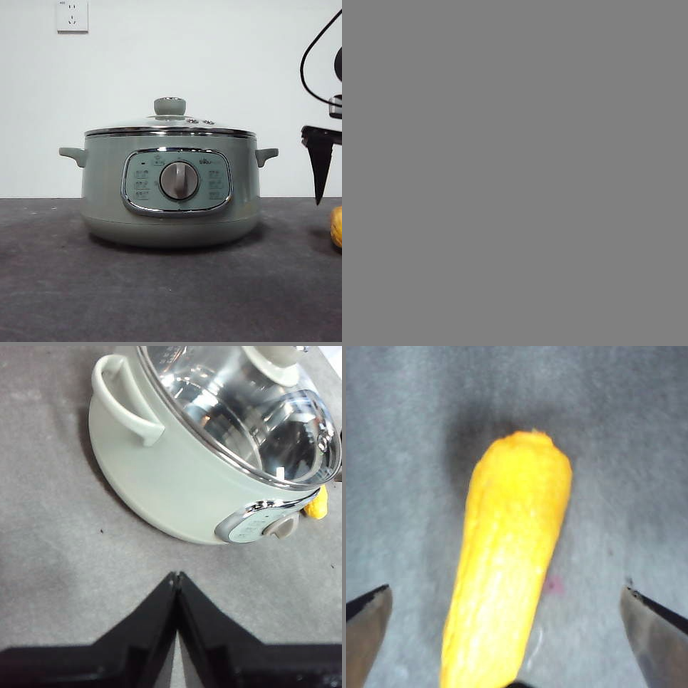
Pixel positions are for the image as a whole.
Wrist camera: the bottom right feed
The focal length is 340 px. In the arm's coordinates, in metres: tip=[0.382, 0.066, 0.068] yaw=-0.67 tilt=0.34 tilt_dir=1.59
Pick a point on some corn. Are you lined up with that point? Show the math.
Corn: pixel (514, 537)
Spot straight below the gripper: (523, 597)
Gap right in the image: about -0.004 m
Gap up in the image: about 0.025 m
Image right, in the arm's axes = (cos(yaw), sin(yaw)) = (cos(-0.67), sin(-0.67)) = (0.784, -0.621)
Image up, in the arm's axes = (-sin(yaw), cos(yaw)) = (0.621, 0.784)
Move = gap right * image right + gap up * image up = -0.004 * (0.784, -0.621) + 0.025 * (0.621, 0.784) = (0.012, 0.022) m
Goal = tip + move = (0.382, 0.066) + (0.012, 0.022) = (0.394, 0.088) m
Length of the move = sqrt(0.012^2 + 0.022^2) = 0.025 m
Lined up (within 0.02 m)? 0.025 >= 0.02, so no
